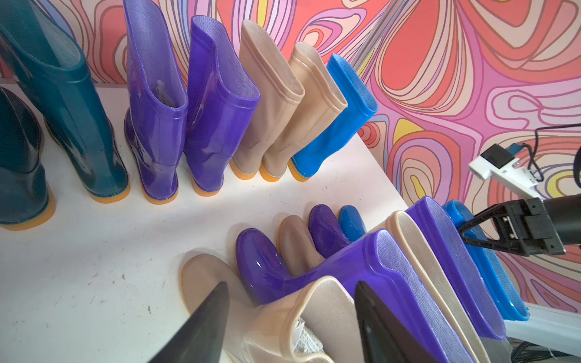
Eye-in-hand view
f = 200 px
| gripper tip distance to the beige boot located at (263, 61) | 12.0 in |
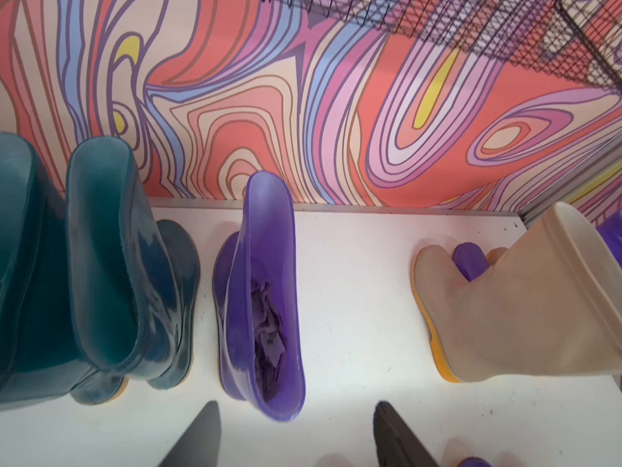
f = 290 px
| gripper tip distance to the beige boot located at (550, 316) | 14.3 in |
